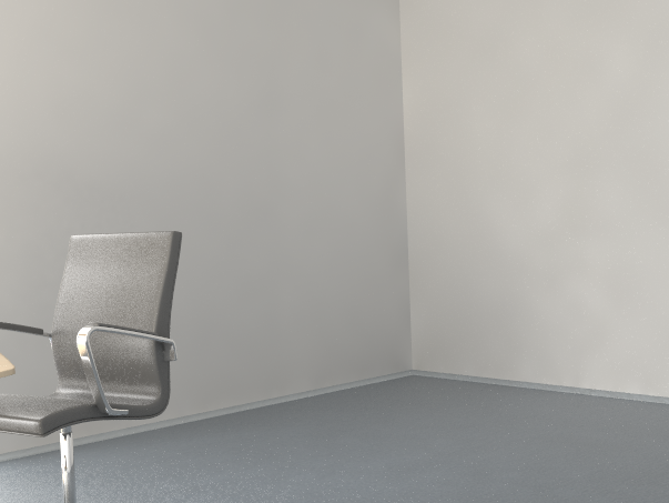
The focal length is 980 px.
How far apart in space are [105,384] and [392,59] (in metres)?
3.79

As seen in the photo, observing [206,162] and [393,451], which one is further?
[206,162]

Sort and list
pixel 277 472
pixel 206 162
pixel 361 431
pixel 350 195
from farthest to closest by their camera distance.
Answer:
1. pixel 350 195
2. pixel 206 162
3. pixel 361 431
4. pixel 277 472

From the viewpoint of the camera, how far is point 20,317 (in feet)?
15.2

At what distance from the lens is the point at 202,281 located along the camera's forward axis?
5.39 metres

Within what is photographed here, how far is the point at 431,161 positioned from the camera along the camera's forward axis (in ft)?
21.1

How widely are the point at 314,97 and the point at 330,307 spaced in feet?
4.21

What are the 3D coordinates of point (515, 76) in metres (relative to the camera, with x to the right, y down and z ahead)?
(1.08, -1.05, 5.93)

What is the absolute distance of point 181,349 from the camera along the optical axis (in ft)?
17.3

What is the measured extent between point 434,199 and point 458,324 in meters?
0.83

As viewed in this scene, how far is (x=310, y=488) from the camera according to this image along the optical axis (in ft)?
12.8

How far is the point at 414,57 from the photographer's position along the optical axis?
647 cm

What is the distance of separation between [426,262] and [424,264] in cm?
2

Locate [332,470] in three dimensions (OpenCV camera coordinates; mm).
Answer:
(-10, 929, 4160)

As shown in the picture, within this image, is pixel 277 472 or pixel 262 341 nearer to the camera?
pixel 277 472

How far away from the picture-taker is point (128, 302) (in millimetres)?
3250

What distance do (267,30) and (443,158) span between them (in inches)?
55.9

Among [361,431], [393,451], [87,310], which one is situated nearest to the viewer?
[87,310]

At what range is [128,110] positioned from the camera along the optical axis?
5058mm

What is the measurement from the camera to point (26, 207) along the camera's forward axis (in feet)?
15.3

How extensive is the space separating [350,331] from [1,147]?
8.28 feet

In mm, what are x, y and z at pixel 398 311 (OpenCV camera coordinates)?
(426, 398, 6525)

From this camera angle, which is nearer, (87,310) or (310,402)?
(87,310)
